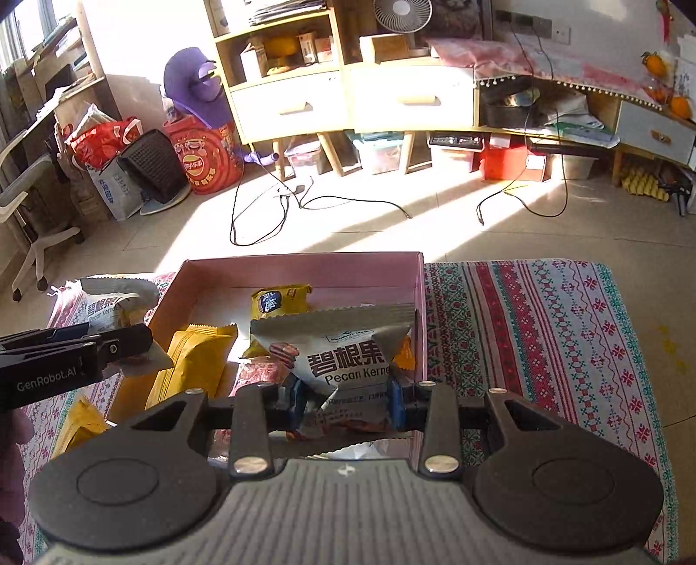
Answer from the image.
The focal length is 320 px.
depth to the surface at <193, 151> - 1.053 m
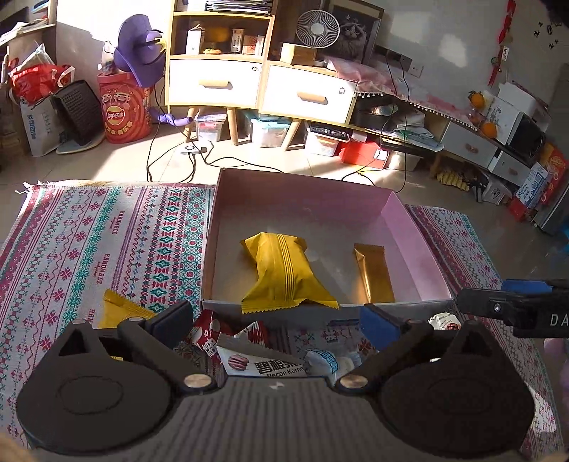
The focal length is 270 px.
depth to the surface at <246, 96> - 0.936 m
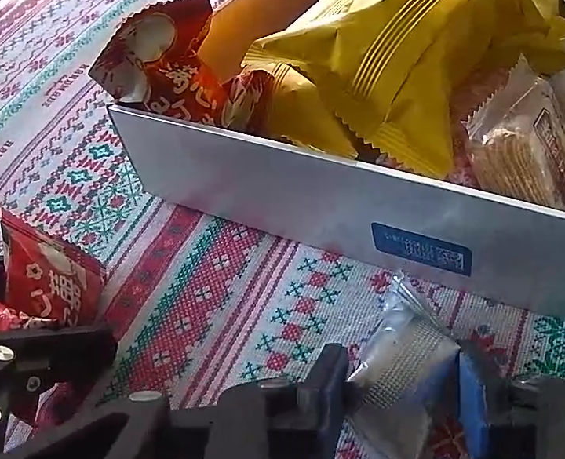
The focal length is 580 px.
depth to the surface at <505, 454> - 0.086 m
